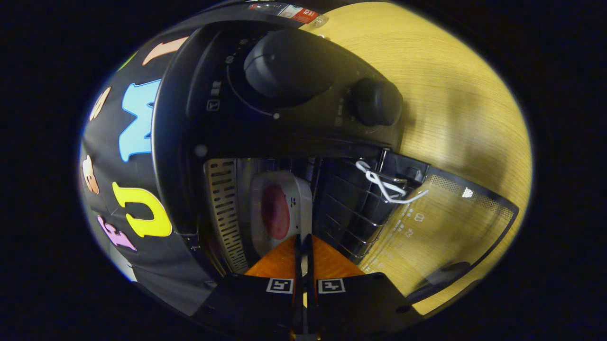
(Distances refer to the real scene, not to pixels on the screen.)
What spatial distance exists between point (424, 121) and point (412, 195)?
88 mm

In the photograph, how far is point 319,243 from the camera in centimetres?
12.2

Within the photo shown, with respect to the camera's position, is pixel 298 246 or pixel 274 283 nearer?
pixel 274 283

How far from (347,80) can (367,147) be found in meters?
0.056

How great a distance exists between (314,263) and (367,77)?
14.6 centimetres

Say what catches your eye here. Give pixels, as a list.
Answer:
- wooden table (450,94)
- black toaster oven (189,142)
- wire rack (351,213)
- white cord (384,184)
- white plate (294,189)

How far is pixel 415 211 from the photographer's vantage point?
125 mm

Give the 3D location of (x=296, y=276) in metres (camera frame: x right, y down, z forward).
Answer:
(-0.007, 0.072, 0.070)

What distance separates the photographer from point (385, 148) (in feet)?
0.393

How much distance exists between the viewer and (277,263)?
8.8 centimetres

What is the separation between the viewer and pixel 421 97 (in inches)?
4.04

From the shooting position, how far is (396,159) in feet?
0.368

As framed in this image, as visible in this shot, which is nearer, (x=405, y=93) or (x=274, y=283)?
(x=274, y=283)

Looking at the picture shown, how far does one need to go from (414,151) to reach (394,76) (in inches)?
4.11

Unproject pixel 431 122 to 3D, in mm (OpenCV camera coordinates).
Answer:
(119, -55, 102)

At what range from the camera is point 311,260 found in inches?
3.68

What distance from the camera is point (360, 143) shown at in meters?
0.095
